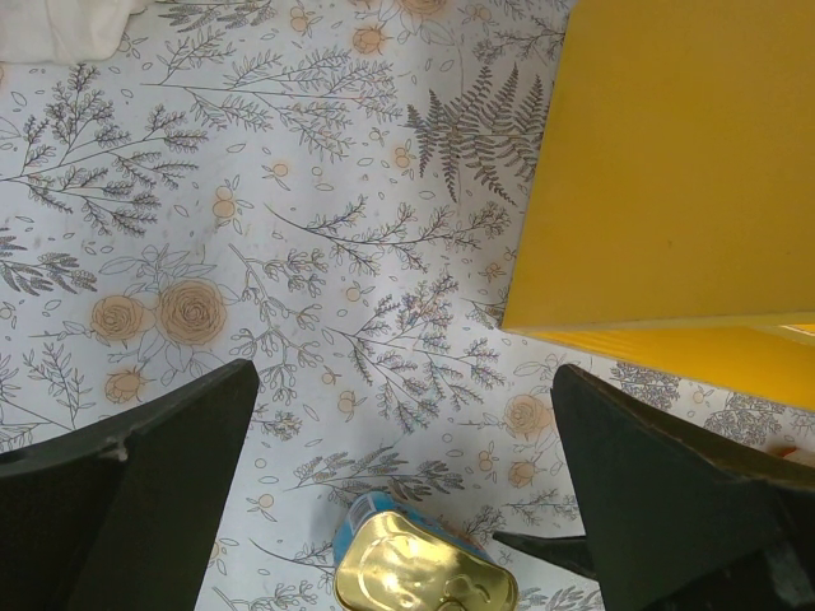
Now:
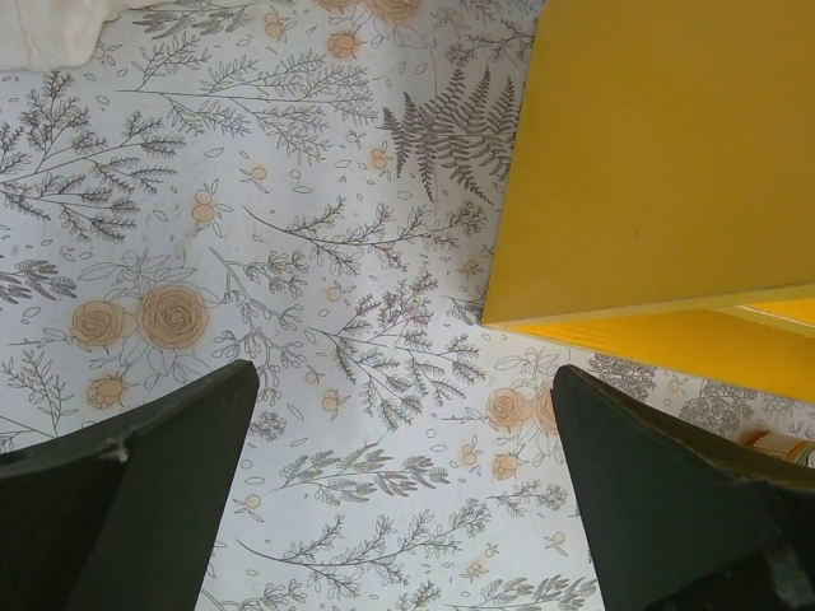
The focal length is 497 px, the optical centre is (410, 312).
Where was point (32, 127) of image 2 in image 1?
[57, 120]
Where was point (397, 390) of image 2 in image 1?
[414, 393]
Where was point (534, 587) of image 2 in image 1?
[547, 598]
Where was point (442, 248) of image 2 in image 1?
[464, 250]
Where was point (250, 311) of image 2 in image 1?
[268, 309]
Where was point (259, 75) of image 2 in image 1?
[283, 70]
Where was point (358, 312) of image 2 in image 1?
[377, 313]
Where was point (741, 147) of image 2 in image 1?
[791, 157]
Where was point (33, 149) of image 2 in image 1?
[58, 142]
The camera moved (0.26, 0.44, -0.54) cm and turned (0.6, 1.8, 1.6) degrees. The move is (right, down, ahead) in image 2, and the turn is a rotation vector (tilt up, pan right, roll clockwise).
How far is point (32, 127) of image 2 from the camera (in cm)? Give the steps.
In image 1: (57, 120)
Lens distortion: small
Without the rotation = (57, 120) rotated by (-0.6, -1.8, -1.6) degrees = (29, 132)
Shift in y = 132 - 127 = 5 px, too small to triangulate
Depth by eye ~ 28.2 cm
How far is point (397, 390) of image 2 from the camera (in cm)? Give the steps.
In image 1: (414, 393)
Lens distortion: small
Without the rotation = (414, 393) rotated by (-0.6, -1.8, -1.6) degrees = (401, 398)
Shift in y = 398 - 390 = 8 px, too small to triangulate
Depth by eye ~ 32.2 cm
